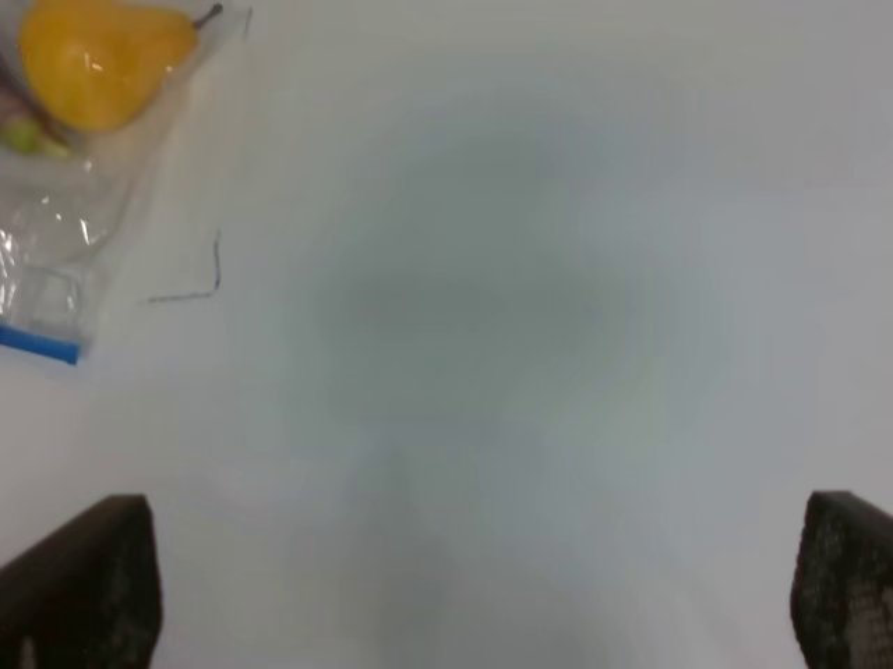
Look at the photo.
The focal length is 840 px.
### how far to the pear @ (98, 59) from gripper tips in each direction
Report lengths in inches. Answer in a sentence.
To touch the pear @ (98, 59), the robot must shift its gripper 7.2 in to the left, 1.6 in up and 14.5 in forward.

